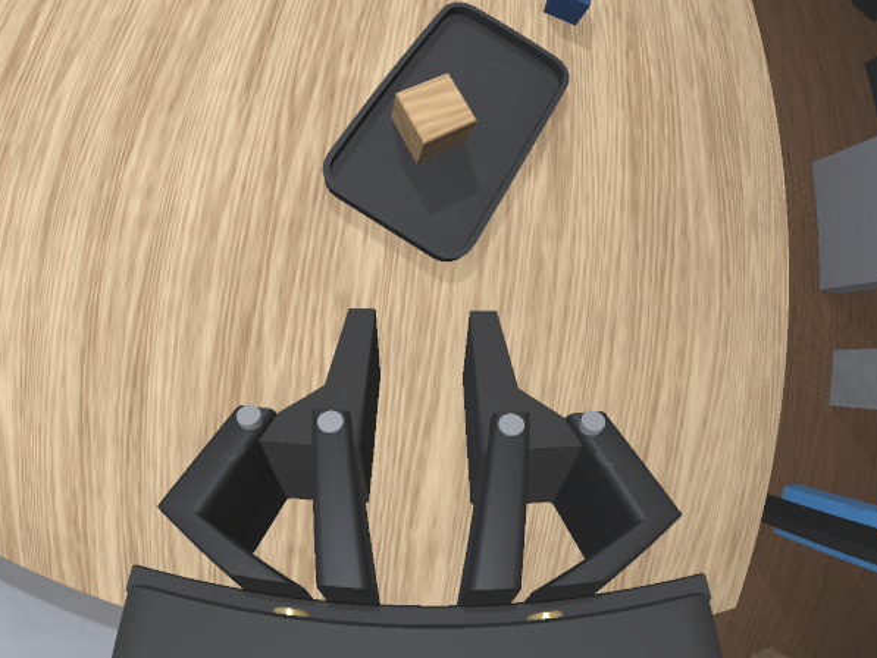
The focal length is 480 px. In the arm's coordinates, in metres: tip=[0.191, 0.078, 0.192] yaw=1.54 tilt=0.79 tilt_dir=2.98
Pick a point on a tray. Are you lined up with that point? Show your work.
Tray: pixel (469, 171)
Going straight down, the gripper lands at: (381, 334)
Offset right in the picture ≈ 0.057 m
Offset up in the picture ≈ 0.115 m
Picture right, in the arm's axes = (cos(yaw), sin(yaw)) = (cos(1.54), sin(1.54)) = (0.031, 1.000)
Picture up, in the arm's axes = (-sin(yaw), cos(yaw)) = (-1.000, 0.031)
Move = offset right × picture right + offset up × picture up = 0.057 × (0.031, 1.000) + 0.115 × (-1.000, 0.031) = (-0.113, 0.061) m
Target = tip + move = (0.191, 0.078) + (-0.113, 0.061) = (0.078, 0.139) m
Distance to move = √((-0.113)² + 0.061²) = 0.128 m
Lined up (within 0.02 m)? 0.128 ≥ 0.02, so no
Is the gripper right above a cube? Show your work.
Cube: pixel (432, 118)
Going straight down, the gripper lands at: (381, 334)
Offset right in the picture ≈ 0.025 m
Offset up in the picture ≈ 0.135 m
Picture right, in the arm's axes = (cos(yaw), sin(yaw)) = (cos(1.54), sin(1.54)) = (0.031, 1.000)
Picture up, in the arm's axes = (-sin(yaw), cos(yaw)) = (-1.000, 0.031)
Move = offset right × picture right + offset up × picture up = 0.025 × (0.031, 1.000) + 0.135 × (-1.000, 0.031) = (-0.134, 0.029) m
Target = tip + move = (0.191, 0.078) + (-0.134, 0.029) = (0.057, 0.107) m
Distance to move = √((-0.134)² + 0.029²) = 0.137 m
Lined up (within 0.02 m)? 0.137 ≥ 0.02, so no
